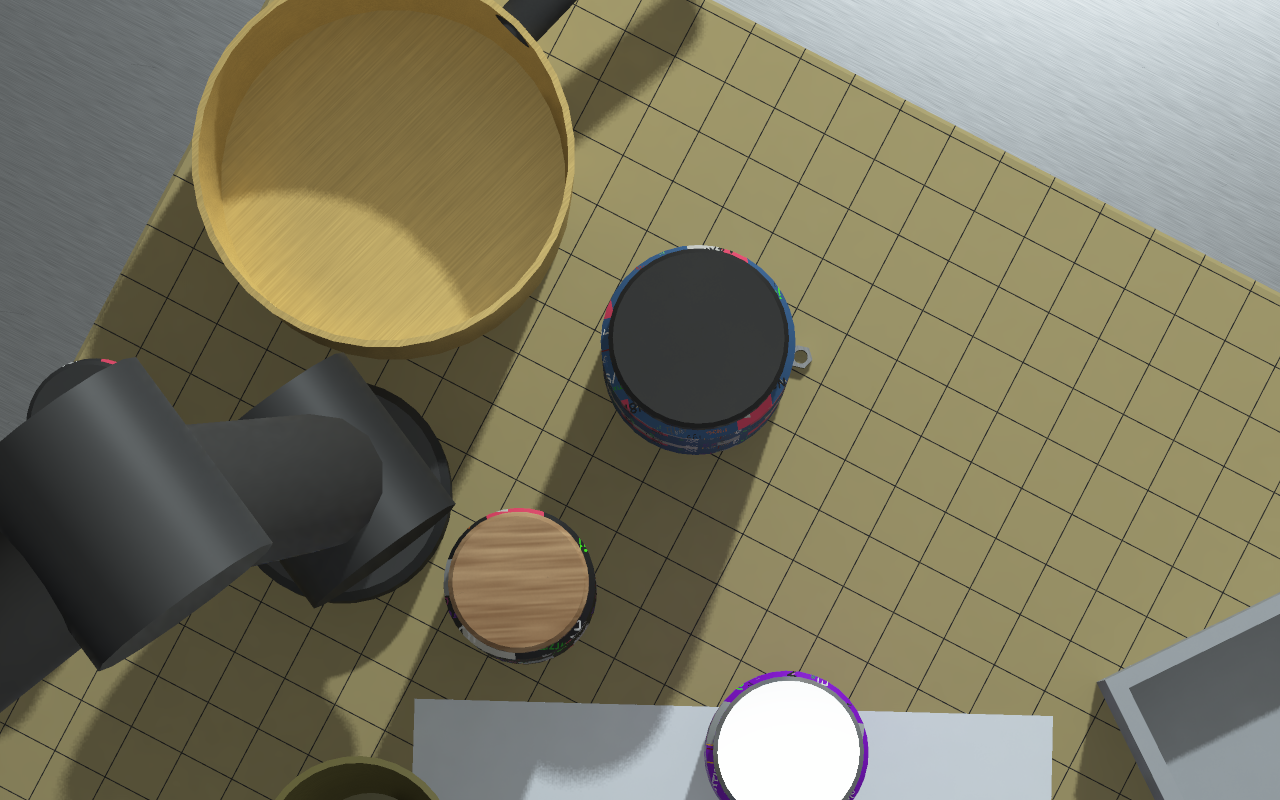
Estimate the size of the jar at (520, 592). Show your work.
Physical span ≈ 7.0 cm
Endpoints: (520, 508), (520, 663)
Apparent span = 663 - 508 = 155 px
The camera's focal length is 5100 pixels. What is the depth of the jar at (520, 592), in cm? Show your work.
Distance = focal length * physical span / apparent span = 5100 * 7.0 / 155 = 230.3 cm
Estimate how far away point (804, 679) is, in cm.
223.9
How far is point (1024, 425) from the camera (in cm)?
234.4
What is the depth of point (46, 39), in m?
3.217
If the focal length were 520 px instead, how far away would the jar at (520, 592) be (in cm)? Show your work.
Distance = focal length * physical span / apparent span = 520 * 7.0 / 155 = 23.5 cm
